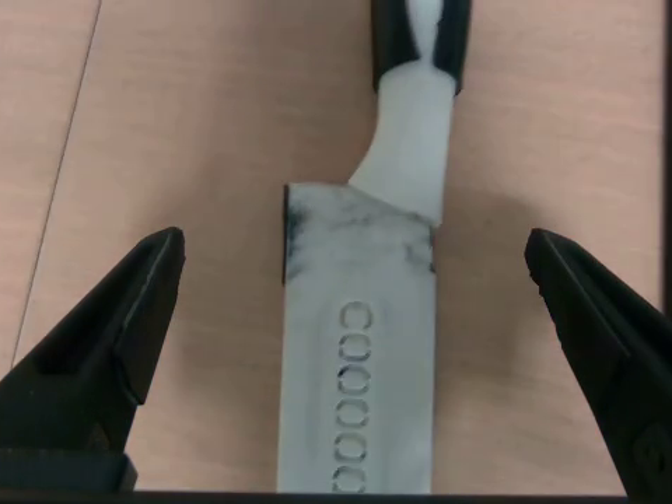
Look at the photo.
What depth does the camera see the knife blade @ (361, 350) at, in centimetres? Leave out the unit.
13.6
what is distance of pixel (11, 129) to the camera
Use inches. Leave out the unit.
6.7
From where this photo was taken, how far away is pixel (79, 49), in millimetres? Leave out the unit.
172
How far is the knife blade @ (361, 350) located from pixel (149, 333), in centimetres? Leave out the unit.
6.2
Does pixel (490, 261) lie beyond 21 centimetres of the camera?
no
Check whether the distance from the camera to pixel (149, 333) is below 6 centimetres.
no
